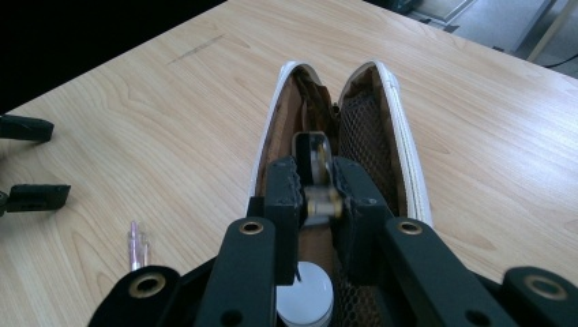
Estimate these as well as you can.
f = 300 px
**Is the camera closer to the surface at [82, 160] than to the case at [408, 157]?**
nope

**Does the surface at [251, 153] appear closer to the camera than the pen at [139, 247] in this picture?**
nope

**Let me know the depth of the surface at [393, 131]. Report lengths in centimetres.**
14.9 centimetres

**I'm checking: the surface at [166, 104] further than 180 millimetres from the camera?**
yep

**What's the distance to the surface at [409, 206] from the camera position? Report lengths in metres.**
0.124 metres

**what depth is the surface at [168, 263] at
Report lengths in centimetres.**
23.2 centimetres

